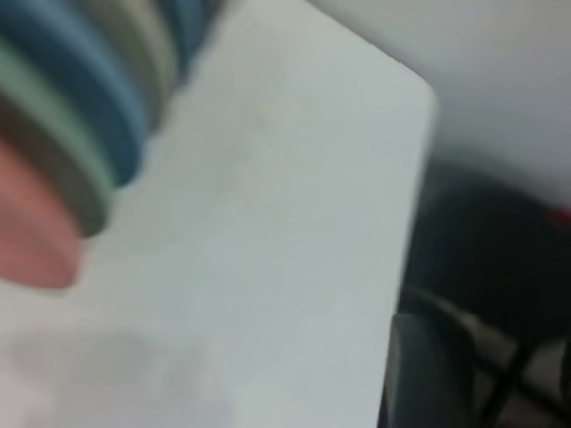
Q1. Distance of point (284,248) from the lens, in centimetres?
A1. Roughly 51.8 cm from the viewpoint.

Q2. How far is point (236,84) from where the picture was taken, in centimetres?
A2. I'd say 53.0 cm.

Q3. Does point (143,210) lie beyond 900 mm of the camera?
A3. No

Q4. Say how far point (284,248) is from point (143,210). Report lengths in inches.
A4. It comes to 5.4 in.

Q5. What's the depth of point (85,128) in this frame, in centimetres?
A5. The depth is 28.6 cm.

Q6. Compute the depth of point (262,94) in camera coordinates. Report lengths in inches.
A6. It's 21.4 in away.

